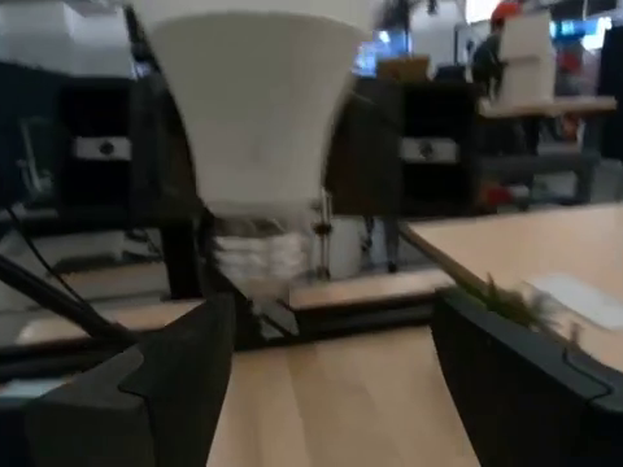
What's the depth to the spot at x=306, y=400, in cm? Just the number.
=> 48.4
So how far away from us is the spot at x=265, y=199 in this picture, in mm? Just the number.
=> 129
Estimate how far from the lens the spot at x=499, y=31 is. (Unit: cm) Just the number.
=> 233.8
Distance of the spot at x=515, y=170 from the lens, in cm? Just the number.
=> 237.6
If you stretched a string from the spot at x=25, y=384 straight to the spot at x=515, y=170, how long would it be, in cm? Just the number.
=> 244.2
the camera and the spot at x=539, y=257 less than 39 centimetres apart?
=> no
